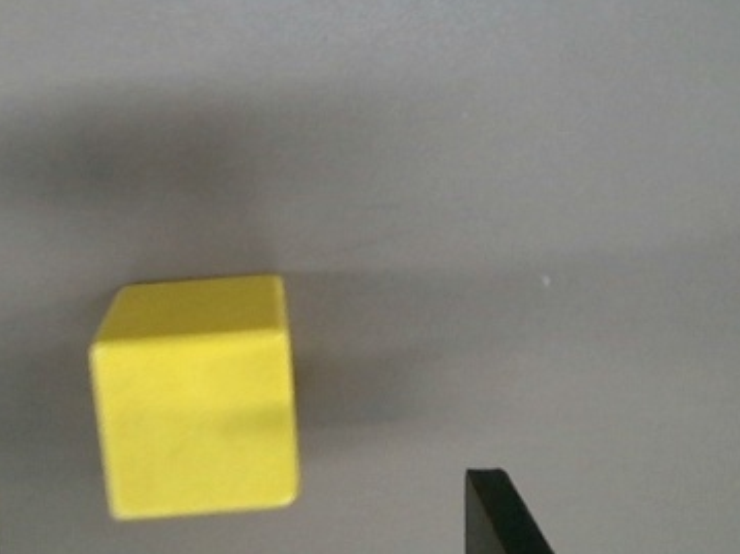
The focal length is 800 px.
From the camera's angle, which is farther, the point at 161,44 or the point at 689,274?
the point at 689,274

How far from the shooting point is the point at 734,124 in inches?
9.64

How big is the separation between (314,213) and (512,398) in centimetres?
8.8

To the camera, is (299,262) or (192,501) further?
(299,262)

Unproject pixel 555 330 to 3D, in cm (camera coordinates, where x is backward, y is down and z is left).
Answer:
(-25.8, 1.6, -5.7)

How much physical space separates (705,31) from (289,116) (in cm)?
12.3

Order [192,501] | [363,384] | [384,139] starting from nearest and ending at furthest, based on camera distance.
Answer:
[192,501] < [384,139] < [363,384]

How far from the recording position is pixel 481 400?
0.262 metres

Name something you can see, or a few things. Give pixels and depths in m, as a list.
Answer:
- block (198,398): 0.202 m

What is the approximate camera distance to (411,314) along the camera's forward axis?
0.250 m

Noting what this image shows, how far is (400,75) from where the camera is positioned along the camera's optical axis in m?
0.227

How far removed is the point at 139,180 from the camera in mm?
227

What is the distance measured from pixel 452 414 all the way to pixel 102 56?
15.4cm

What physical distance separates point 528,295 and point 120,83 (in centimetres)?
13.8

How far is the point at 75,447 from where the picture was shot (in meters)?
0.250

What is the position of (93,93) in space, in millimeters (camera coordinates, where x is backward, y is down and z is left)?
(-217, -52, 79)

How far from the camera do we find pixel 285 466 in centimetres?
20.8

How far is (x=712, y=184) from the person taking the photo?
25.0 cm
